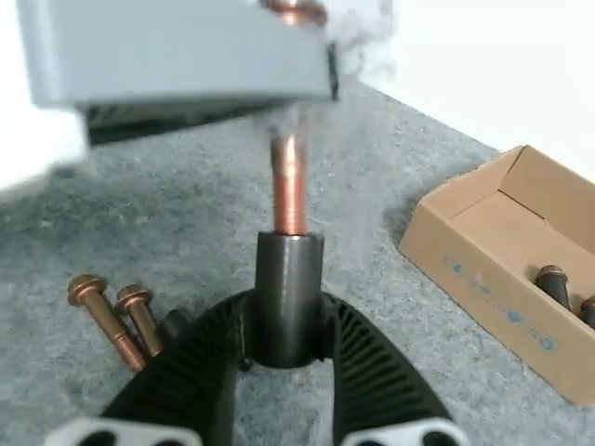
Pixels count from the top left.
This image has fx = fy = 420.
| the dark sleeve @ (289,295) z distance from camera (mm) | 114 |
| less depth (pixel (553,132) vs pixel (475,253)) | pixel (475,253) |
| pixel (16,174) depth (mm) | 58 |
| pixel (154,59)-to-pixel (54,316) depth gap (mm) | 169 |
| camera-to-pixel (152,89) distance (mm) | 67 |
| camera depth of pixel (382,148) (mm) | 418 |
